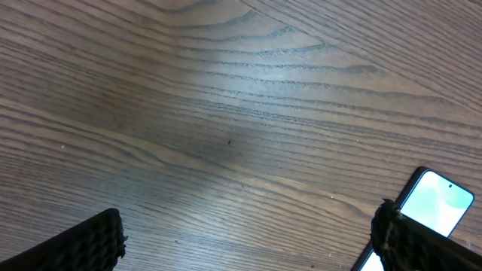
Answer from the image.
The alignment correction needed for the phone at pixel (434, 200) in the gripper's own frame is 19.4cm right and 9.3cm down.
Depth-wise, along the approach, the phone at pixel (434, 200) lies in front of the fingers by 12.0cm.
